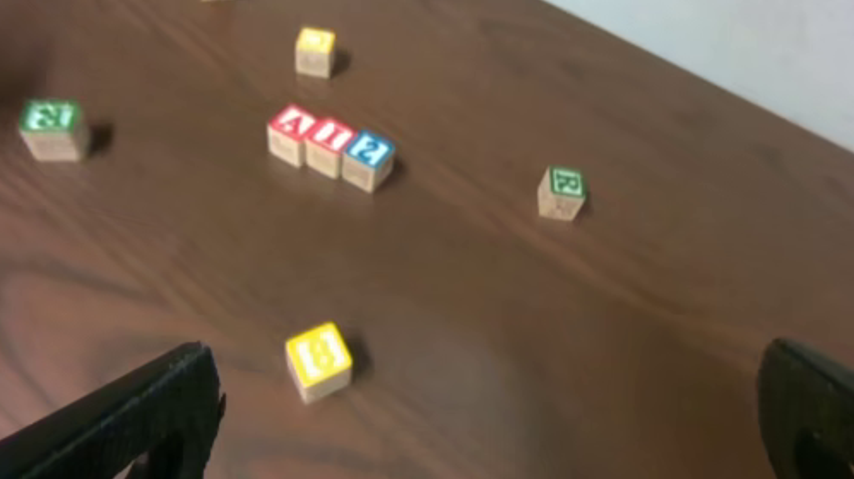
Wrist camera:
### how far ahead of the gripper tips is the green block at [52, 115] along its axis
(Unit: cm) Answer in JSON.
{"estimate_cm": 29.4}

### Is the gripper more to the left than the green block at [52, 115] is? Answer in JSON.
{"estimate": false}

